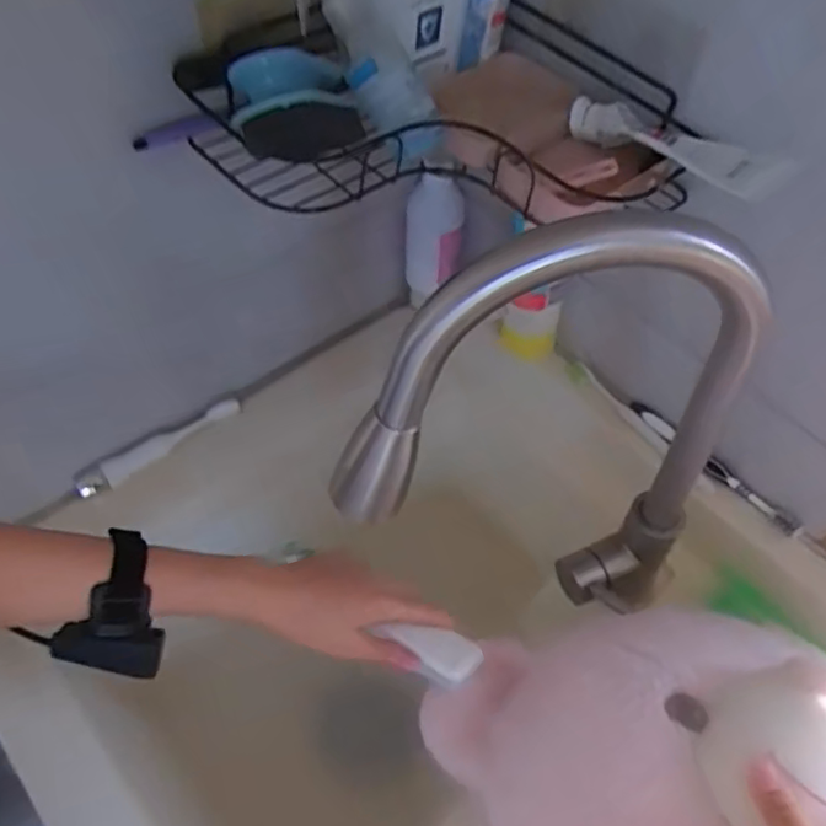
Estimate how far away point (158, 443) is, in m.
0.712
